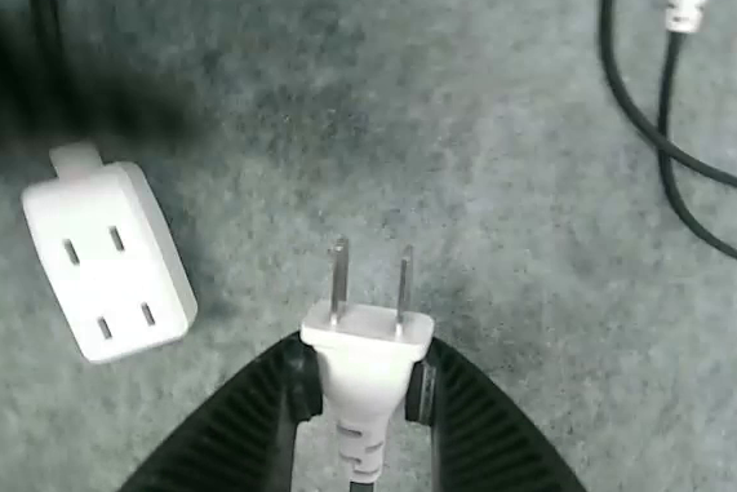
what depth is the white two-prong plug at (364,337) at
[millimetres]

About 117 millimetres from the camera.

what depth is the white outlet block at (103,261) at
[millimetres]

About 167 millimetres from the camera.

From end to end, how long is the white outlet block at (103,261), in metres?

About 0.064 metres.

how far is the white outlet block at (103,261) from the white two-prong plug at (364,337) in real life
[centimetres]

I'd say 9.2 centimetres.

